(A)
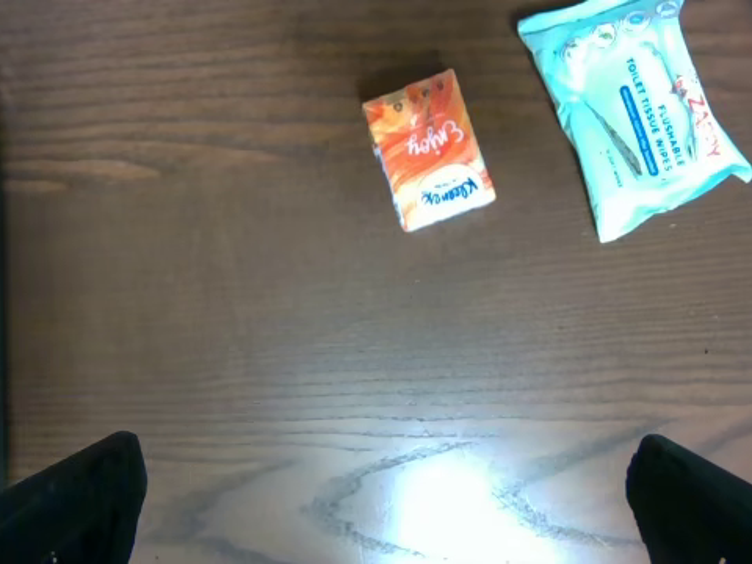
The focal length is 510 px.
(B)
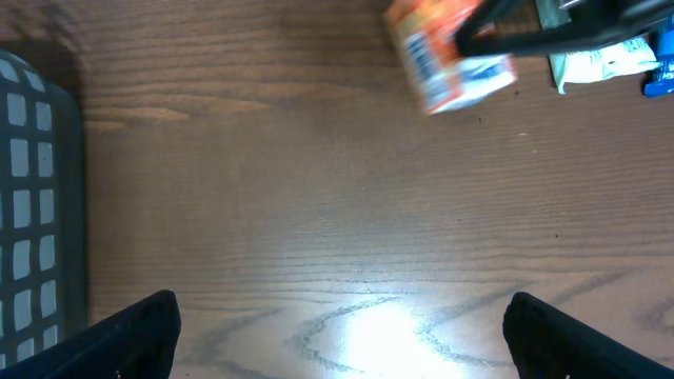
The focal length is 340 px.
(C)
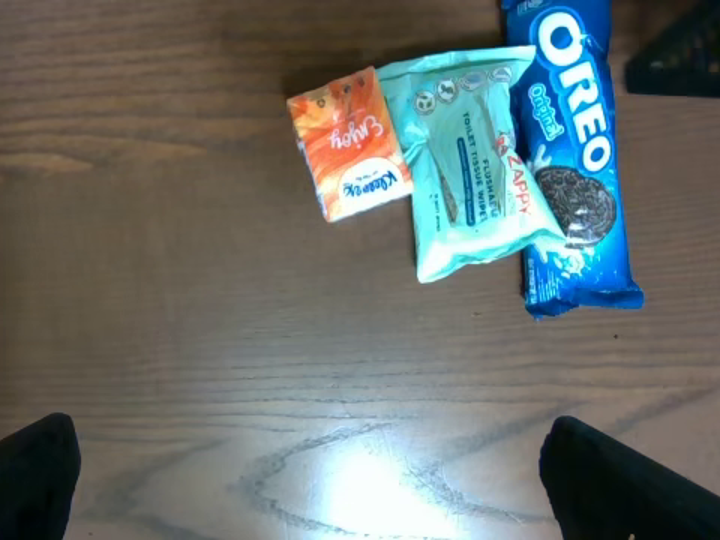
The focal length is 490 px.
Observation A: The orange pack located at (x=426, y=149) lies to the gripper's right.
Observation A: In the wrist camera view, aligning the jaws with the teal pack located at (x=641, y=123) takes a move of 146mm to the right and 28mm up.
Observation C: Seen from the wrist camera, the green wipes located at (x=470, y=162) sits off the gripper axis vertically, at 10mm up.
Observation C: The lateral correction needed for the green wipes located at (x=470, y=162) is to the right.
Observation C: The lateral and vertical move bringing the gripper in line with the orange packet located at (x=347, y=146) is 23mm to the right and 16mm up.
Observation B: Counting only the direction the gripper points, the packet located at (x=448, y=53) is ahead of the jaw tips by 156mm.
